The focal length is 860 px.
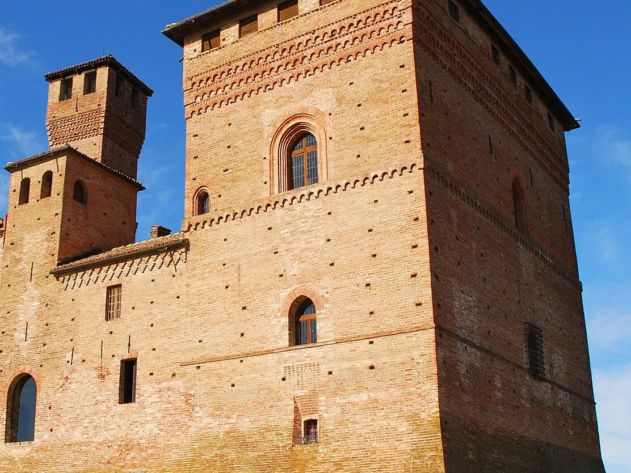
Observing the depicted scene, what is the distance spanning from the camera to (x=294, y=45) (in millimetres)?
21567

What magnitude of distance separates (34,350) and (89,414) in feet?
9.77

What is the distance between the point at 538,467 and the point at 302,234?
7643 millimetres

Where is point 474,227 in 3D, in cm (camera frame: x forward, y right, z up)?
(2037, 366, 21)

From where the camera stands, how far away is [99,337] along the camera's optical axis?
22.0 metres

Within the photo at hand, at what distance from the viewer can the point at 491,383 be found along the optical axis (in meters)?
19.2

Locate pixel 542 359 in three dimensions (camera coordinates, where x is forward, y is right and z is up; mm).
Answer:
(22363, 5716, -3110)

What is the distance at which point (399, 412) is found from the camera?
17019 mm

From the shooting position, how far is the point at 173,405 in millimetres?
20071

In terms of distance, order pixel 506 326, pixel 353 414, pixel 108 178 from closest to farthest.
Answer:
pixel 353 414, pixel 506 326, pixel 108 178

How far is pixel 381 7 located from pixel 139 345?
10045 millimetres

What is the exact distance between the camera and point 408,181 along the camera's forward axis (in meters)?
18.6

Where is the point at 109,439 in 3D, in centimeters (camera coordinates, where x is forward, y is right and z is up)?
(2074, -501, -496)

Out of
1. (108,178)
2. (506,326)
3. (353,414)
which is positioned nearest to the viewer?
(353,414)

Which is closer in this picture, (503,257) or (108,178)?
(503,257)

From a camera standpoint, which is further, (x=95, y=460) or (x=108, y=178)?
(x=108, y=178)

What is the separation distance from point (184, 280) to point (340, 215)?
4449 millimetres

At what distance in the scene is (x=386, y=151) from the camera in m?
19.2

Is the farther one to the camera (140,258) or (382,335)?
(140,258)

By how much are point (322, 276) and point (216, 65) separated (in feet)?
23.6

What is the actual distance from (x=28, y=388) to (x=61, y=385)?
174cm

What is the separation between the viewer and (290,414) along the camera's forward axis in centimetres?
1823

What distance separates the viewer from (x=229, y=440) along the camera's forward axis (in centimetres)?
1888
